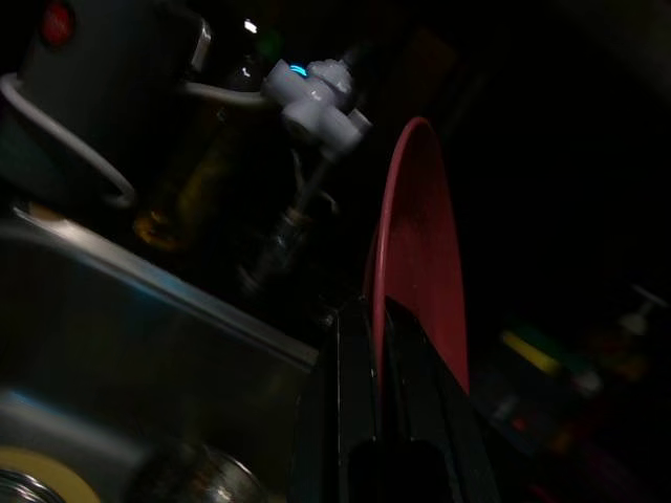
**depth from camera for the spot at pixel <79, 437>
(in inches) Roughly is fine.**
17 inches.

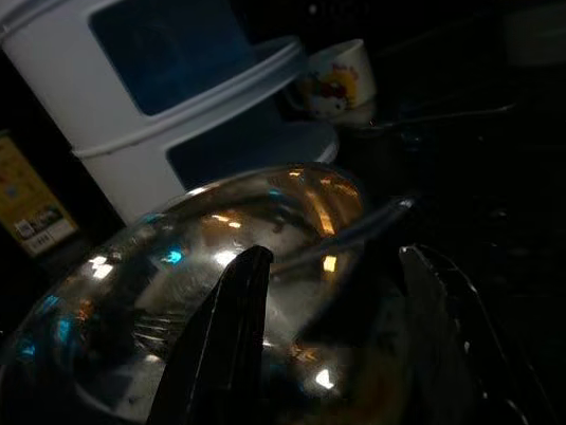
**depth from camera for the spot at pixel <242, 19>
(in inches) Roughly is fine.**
19 inches.

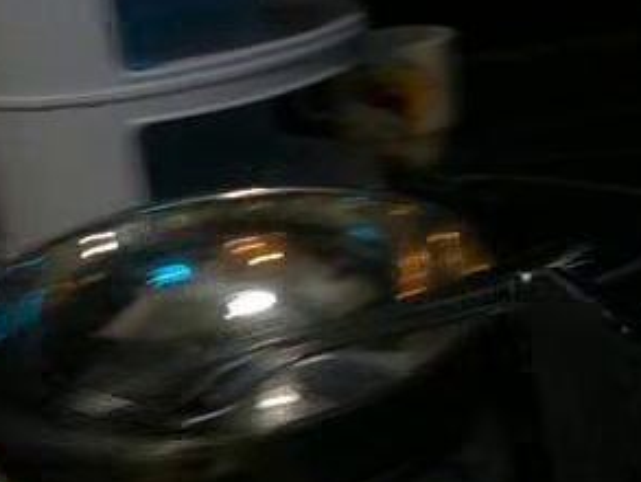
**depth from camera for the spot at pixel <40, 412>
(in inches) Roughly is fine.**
10 inches.

